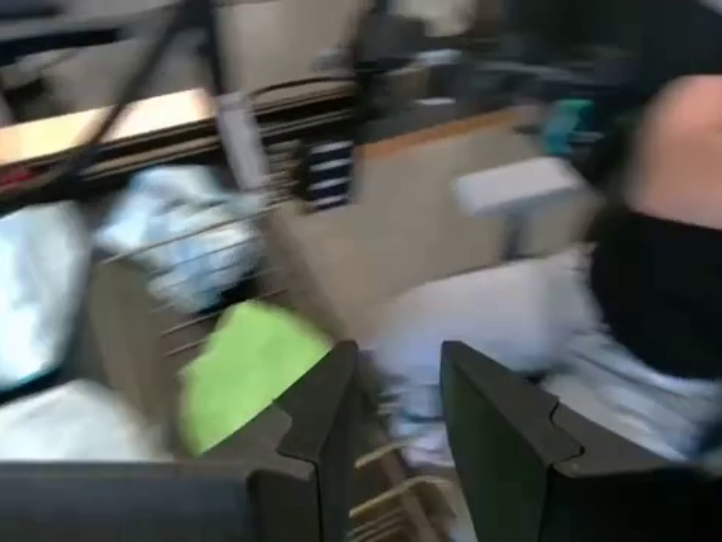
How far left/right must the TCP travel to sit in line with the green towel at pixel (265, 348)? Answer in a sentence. The horizontal offset in the image from the tool tip to the green towel at pixel (265, 348) is 10.1 cm to the left.
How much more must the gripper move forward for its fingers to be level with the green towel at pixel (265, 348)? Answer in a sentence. Looking down the gripper's axis, the fingertips are behind the green towel at pixel (265, 348) by 32.5 cm.
